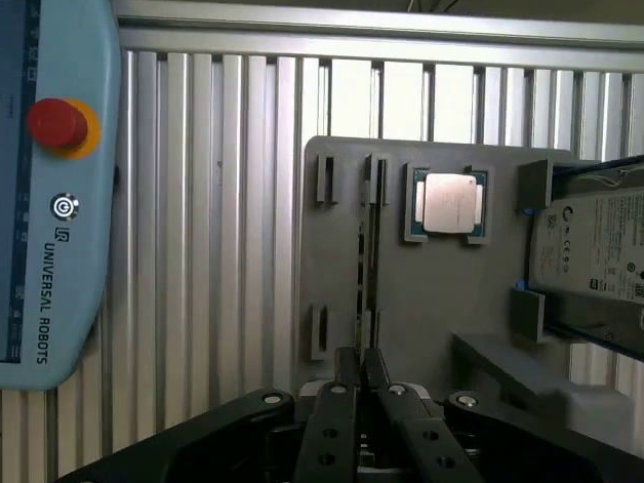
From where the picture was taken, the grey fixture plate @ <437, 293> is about 30.4 cm away.
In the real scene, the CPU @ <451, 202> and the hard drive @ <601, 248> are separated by 9.6 cm, point to point.
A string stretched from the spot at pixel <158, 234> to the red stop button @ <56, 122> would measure 9.9 cm.
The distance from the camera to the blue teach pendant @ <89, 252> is 25.9 cm.
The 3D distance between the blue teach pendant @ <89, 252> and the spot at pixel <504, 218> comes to 29.3 cm.
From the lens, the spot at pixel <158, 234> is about 30.4 cm away.
